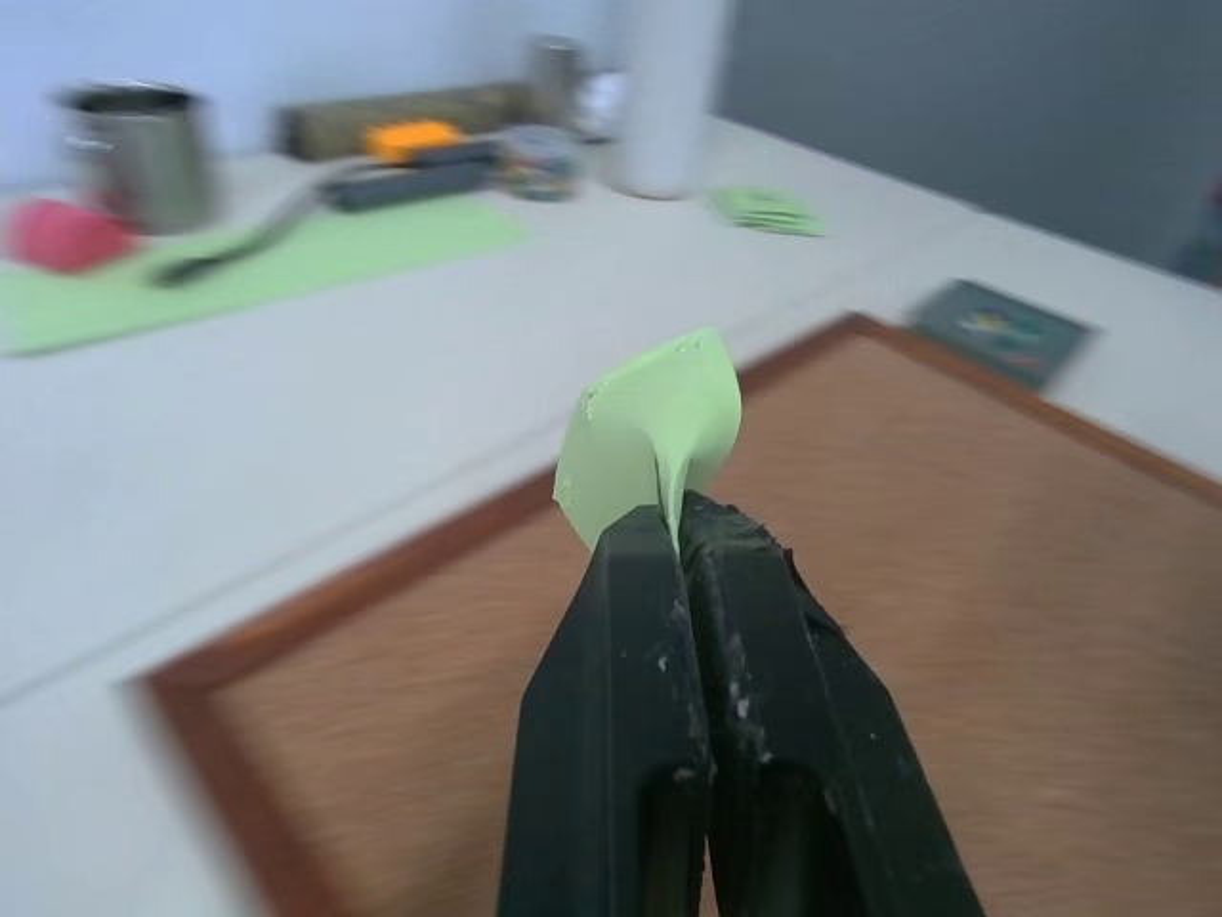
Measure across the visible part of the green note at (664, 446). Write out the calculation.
Real size ≈ 2.3 cm
Edges: (579, 400), (712, 473)
Size in the image = √((712 - 579)² + (473 - 400)²) = 152 px
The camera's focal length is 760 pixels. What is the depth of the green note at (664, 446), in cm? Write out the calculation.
Distance from the camera = focal length · real size / size in the image = 760 · 2.3 / 152 = 11.5 cm
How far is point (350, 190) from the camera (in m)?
0.522
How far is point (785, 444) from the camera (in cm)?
33.9
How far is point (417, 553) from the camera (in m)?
0.262
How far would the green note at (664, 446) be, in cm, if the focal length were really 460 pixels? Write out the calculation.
Distance from the camera = focal length · real size / size in the image = 460 · 2.3 / 152 = 7.0 cm
